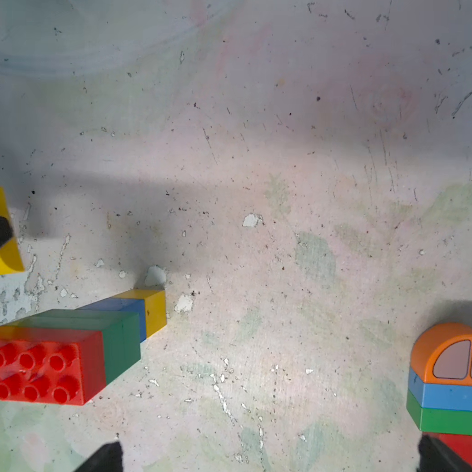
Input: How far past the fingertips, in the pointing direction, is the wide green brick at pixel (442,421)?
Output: 11 cm
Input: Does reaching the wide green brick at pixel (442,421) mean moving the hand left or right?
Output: right
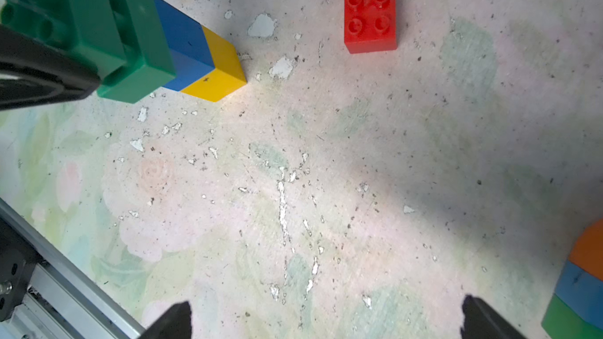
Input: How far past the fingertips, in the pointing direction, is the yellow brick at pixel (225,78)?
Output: 14 cm
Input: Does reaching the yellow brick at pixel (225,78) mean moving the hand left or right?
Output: left
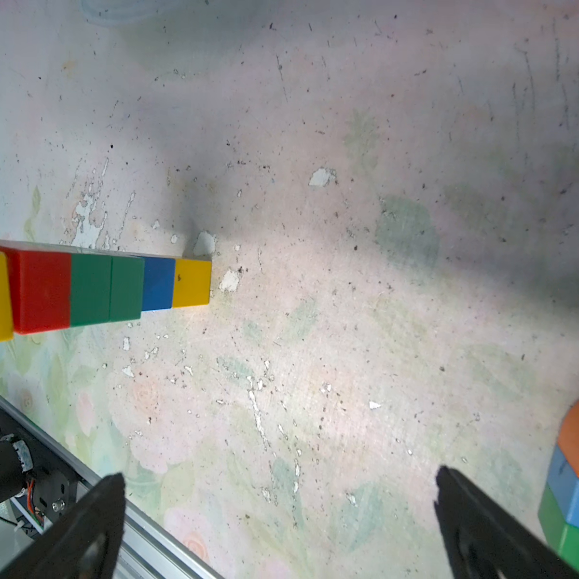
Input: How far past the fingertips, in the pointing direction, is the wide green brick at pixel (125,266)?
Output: 10 cm
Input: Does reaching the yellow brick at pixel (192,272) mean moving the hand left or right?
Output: left
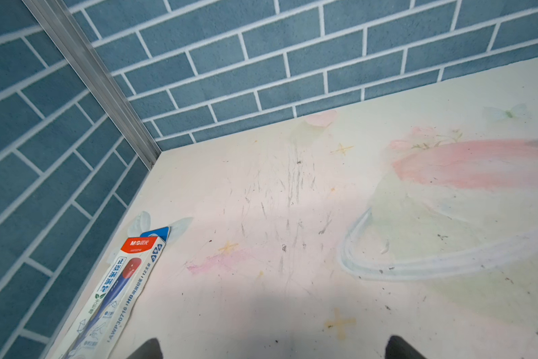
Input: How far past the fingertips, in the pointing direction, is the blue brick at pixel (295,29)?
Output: 38 cm
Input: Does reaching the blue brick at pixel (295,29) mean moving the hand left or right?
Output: right
